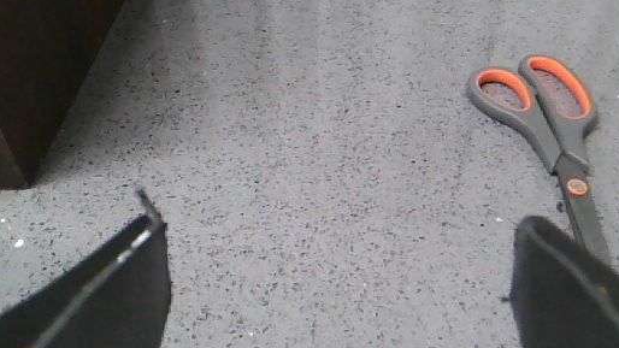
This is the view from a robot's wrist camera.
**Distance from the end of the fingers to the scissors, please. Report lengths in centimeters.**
28.0

